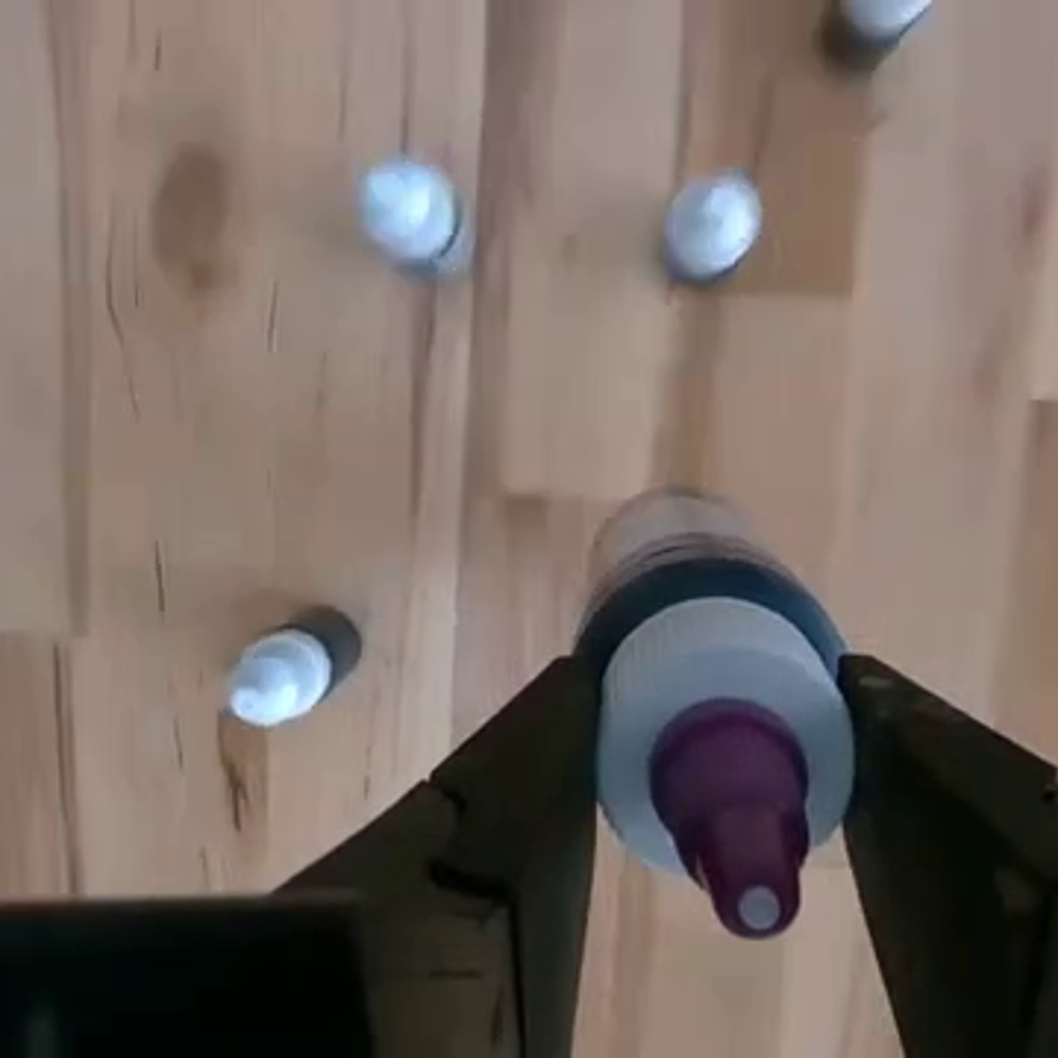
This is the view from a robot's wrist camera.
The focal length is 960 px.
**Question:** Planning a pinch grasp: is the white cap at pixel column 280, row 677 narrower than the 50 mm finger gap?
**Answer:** Yes.

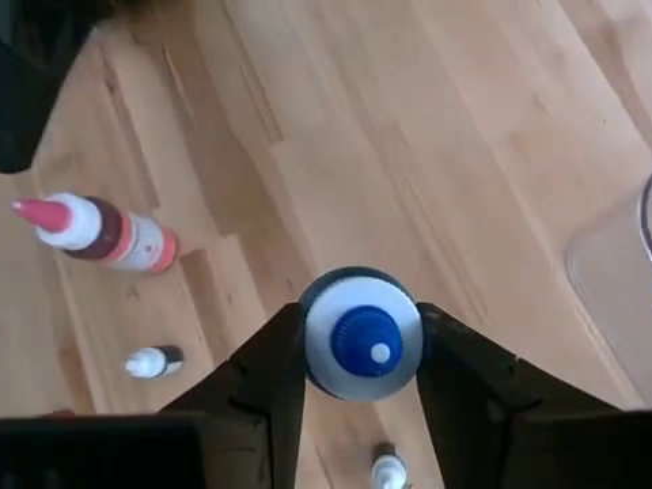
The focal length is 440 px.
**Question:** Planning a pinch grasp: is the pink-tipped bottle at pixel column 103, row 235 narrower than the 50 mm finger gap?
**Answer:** Yes.

